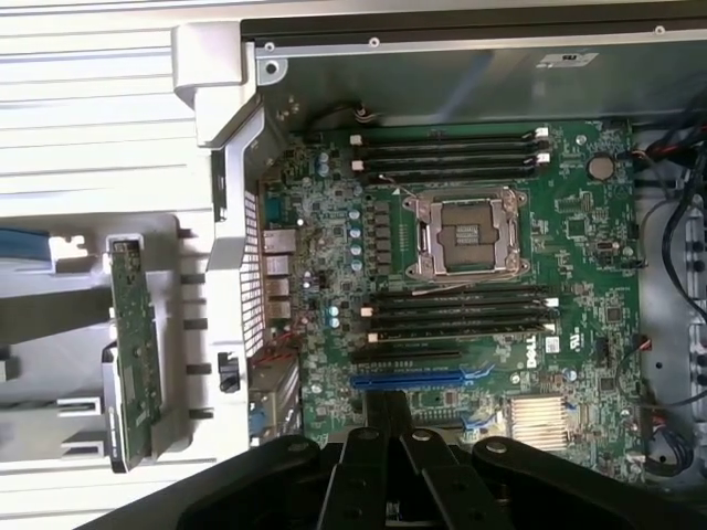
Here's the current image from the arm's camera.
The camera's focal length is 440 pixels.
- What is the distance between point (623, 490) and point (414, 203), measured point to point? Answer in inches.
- They're about 11.2 in apart.
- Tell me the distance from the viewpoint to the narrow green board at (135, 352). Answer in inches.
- About 12.5 in from the camera.
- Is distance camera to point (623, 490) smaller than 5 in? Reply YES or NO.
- YES
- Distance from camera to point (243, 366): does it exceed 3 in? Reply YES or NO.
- YES
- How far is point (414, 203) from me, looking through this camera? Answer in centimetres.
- It's roughly 35.4 cm from the lens.
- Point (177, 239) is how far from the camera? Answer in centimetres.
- Roughly 37.4 cm from the viewpoint.
